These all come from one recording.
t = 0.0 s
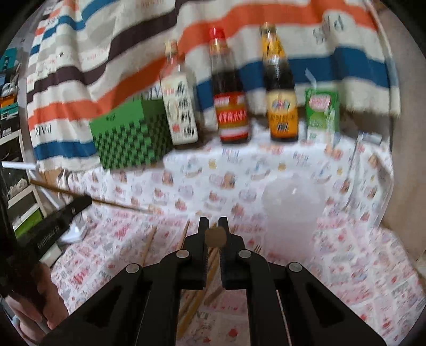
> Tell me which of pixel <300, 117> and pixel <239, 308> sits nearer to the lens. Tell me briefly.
Comparing how far pixel <300, 117> and pixel <239, 308> are from the camera, the nearer is pixel <239, 308>.
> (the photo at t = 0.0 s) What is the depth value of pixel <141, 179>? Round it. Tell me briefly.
The distance from the camera to pixel <141, 179> is 14 in.
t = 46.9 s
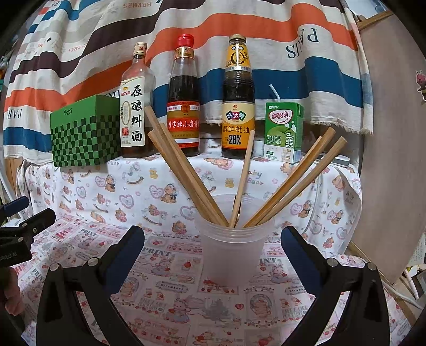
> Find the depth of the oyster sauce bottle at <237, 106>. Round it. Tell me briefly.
The oyster sauce bottle at <237, 106> is at a depth of 10 in.
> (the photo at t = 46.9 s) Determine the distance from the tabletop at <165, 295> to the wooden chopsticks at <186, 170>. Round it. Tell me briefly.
The distance from the tabletop at <165, 295> to the wooden chopsticks at <186, 170> is 6 in.
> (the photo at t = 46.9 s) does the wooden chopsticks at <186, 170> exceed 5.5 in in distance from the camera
yes
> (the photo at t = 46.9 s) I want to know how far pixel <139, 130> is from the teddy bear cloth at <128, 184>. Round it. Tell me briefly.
From pixel <139, 130> to the teddy bear cloth at <128, 184> it is 4 in.
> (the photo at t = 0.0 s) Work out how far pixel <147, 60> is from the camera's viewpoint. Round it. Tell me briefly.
Looking through the camera, pixel <147, 60> is about 12 in away.
